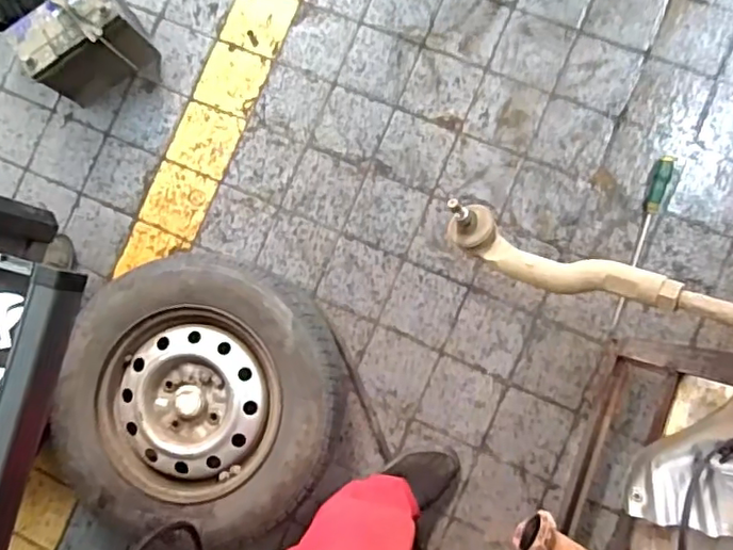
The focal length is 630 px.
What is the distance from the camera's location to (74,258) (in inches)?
58.18

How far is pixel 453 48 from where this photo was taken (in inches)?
55.38

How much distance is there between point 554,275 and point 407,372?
909 mm

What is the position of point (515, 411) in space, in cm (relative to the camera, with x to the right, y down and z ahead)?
(31.6, 29.0, 133.6)

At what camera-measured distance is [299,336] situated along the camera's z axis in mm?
1240

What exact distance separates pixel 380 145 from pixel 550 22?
18.26 inches

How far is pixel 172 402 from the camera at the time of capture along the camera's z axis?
1289 mm

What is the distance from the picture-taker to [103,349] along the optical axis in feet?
4.247

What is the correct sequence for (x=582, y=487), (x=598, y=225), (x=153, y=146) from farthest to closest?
1. (x=153, y=146)
2. (x=598, y=225)
3. (x=582, y=487)

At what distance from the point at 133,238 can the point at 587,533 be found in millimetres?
1185

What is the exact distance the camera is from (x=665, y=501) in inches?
33.68

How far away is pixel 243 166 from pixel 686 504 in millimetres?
1100

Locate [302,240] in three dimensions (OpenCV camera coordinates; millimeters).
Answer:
(-146, -80, 1429)

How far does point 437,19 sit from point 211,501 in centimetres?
114.3

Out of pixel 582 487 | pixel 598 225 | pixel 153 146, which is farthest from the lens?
pixel 153 146

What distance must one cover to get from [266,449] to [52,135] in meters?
0.927

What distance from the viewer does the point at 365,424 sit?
137.7 centimetres

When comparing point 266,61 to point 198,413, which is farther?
point 266,61

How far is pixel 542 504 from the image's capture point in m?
1.319

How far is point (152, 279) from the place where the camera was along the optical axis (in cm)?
127.1

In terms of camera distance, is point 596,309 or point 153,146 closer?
point 596,309

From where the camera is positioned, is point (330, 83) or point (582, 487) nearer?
point (582, 487)

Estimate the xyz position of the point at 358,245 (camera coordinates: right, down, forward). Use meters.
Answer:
(-0.018, -0.067, 1.410)
